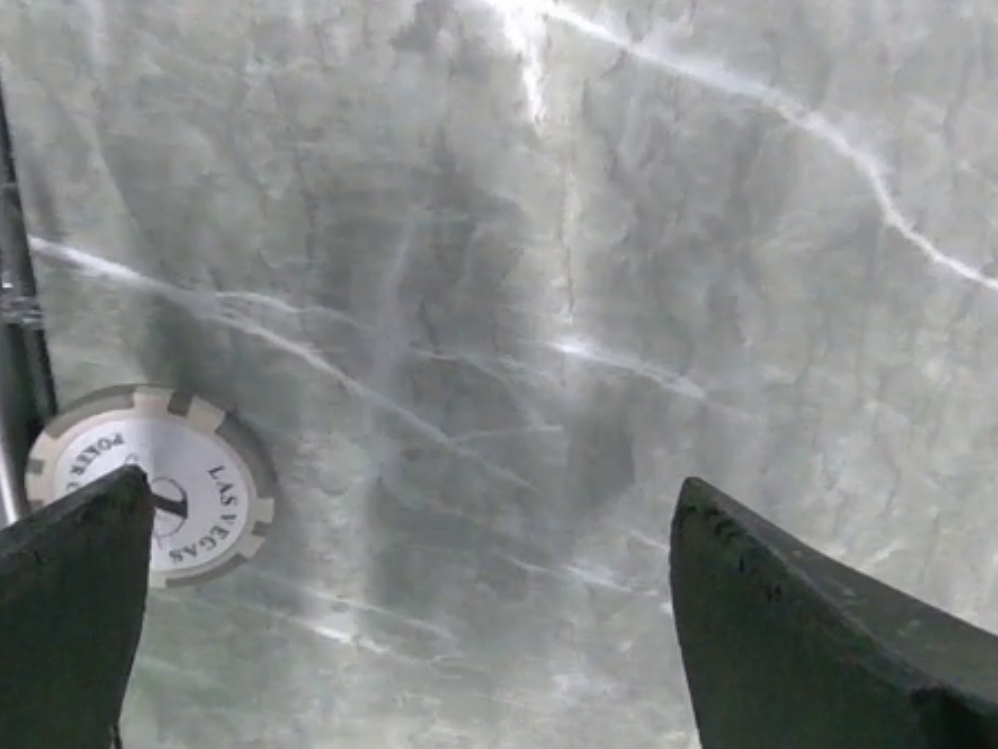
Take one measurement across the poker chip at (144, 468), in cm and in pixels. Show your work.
True size ≈ 4.0 cm
Edges: (61, 414), (261, 544)
Apparent size = √((261 - 61)² + (544 - 414)²) = 239 px
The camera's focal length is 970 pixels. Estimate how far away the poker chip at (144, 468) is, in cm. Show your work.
Distance from the camera = focal length · true size / apparent size = 970 · 4.0 / 239 = 16.2 cm
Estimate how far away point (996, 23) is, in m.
0.128
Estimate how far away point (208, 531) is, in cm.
16.6
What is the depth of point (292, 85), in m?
0.128
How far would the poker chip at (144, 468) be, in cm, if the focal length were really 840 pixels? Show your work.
Distance from the camera = focal length · true size / apparent size = 840 · 4.0 / 239 = 14.1 cm
